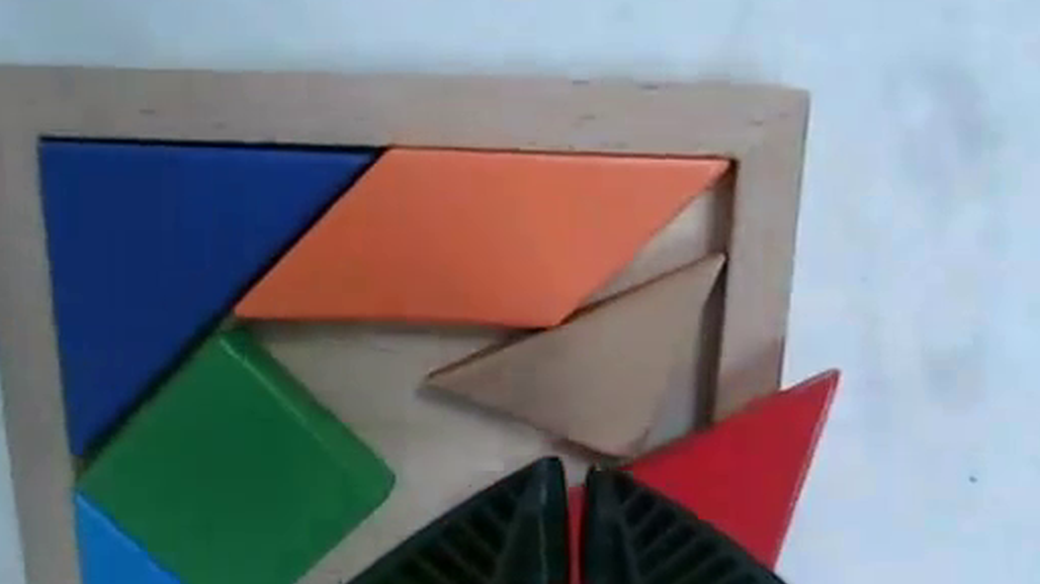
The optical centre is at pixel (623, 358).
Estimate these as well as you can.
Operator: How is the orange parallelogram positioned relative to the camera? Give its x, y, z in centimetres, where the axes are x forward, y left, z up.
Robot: (14.2, 2.2, 1.9)
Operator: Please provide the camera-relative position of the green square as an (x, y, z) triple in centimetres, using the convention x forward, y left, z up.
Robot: (14.9, 6.3, -1.8)
